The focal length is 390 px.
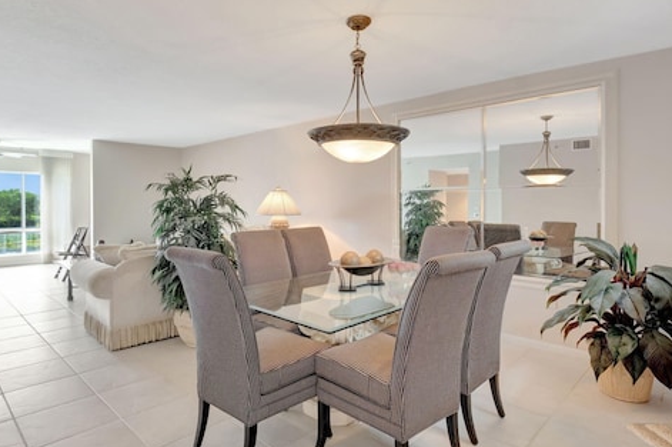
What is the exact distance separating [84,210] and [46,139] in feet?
8.09

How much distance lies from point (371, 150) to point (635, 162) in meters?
2.15

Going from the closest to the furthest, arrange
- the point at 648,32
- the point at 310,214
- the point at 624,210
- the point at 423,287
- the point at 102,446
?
the point at 423,287 < the point at 102,446 < the point at 648,32 < the point at 624,210 < the point at 310,214

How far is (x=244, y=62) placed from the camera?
3.05 m

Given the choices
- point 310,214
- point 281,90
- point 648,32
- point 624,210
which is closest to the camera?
point 648,32

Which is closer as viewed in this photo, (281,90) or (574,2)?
(574,2)

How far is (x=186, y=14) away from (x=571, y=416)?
130 inches

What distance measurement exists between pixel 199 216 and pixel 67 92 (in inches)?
77.1

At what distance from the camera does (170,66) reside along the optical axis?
3.12 meters

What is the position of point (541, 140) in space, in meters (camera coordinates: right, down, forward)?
(1.81, -0.74, 3.52)

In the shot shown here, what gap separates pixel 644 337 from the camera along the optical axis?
2535mm

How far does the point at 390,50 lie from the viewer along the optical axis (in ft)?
9.45

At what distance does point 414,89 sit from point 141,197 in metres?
5.89

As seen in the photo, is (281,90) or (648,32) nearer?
(648,32)

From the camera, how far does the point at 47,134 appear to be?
604 centimetres

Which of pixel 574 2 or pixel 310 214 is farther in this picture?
pixel 310 214

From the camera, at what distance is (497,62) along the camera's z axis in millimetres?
3148

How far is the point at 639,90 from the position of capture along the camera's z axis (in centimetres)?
300

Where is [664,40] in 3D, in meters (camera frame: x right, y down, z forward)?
(2.25, -1.26, 2.74)

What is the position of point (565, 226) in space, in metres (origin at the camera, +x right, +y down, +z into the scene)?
(1.94, 0.02, 3.42)

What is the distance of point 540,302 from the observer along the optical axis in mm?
3512

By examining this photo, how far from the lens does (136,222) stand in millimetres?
7539

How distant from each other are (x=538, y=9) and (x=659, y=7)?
68cm
